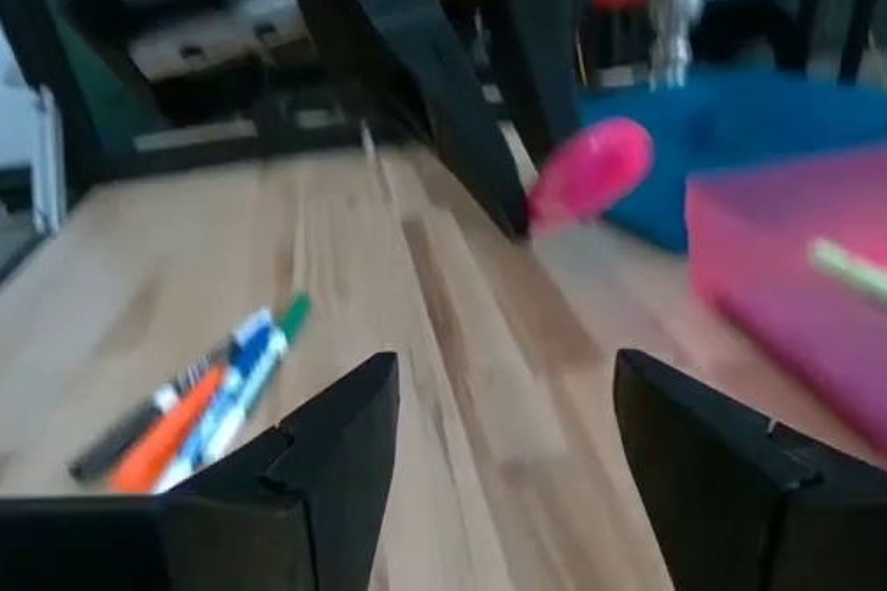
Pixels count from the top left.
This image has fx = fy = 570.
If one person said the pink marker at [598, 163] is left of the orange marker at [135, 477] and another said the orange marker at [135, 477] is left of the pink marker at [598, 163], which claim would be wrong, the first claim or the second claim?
The first claim

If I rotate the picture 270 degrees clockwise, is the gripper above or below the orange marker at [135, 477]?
Above

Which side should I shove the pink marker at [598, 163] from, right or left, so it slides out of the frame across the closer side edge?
Left

